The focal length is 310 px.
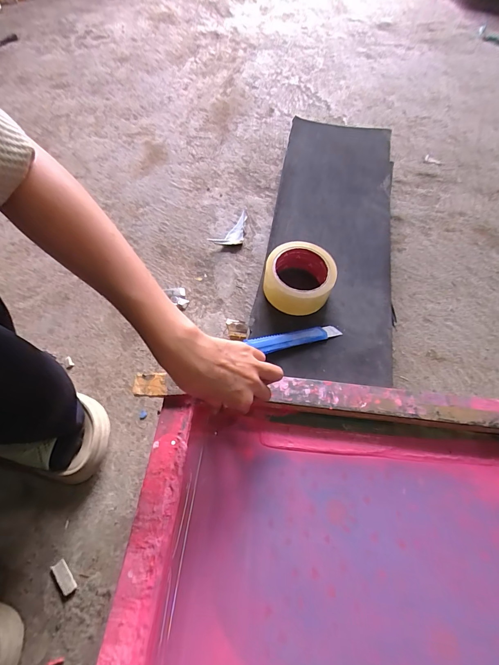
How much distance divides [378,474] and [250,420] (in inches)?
6.21

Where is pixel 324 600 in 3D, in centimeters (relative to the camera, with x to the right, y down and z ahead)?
(7.2, 25.5, 29.6)

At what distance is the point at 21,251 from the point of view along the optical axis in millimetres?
594

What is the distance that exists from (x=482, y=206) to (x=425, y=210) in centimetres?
12.3

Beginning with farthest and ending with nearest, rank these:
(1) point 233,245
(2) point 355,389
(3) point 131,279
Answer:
(1) point 233,245
(2) point 355,389
(3) point 131,279

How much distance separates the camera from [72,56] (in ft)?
3.27

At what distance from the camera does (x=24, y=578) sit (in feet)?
1.17

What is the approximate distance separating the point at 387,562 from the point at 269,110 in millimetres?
974

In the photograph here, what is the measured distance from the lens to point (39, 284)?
55.7 cm

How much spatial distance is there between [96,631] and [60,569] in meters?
0.08

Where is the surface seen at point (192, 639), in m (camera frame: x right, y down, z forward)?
(-0.052, 0.278, 0.281)

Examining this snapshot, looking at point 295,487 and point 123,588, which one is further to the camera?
point 295,487

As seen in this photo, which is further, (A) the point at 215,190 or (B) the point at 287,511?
(A) the point at 215,190

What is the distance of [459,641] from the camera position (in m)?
0.29

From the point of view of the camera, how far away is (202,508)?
0.32 meters

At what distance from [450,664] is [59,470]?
445mm

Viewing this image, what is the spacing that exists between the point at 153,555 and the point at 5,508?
9.44 inches

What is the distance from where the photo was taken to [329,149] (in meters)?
0.62

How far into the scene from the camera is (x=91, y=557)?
366 mm

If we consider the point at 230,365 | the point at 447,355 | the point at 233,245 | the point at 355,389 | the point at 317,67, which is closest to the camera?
the point at 230,365

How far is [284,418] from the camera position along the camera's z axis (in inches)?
14.94

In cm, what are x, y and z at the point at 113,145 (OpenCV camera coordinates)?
(-33.0, -45.5, 75.5)

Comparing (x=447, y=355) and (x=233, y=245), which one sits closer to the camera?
(x=447, y=355)
